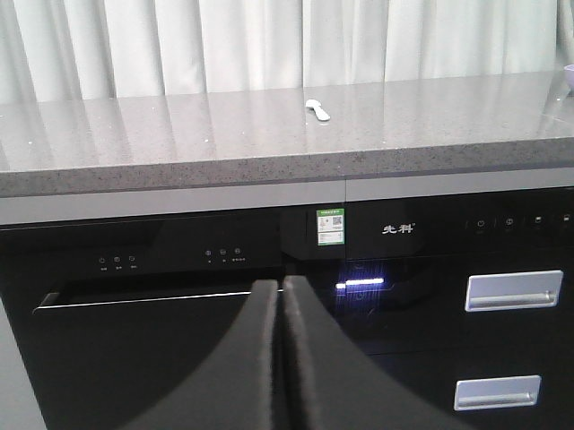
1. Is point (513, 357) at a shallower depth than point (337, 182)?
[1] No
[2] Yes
1
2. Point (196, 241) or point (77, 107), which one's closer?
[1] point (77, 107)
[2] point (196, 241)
2
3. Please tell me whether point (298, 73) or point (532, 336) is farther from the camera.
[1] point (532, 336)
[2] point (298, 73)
2
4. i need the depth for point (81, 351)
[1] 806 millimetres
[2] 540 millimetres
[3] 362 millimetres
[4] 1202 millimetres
1
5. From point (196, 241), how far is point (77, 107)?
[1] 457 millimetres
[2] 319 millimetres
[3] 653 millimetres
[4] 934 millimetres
3
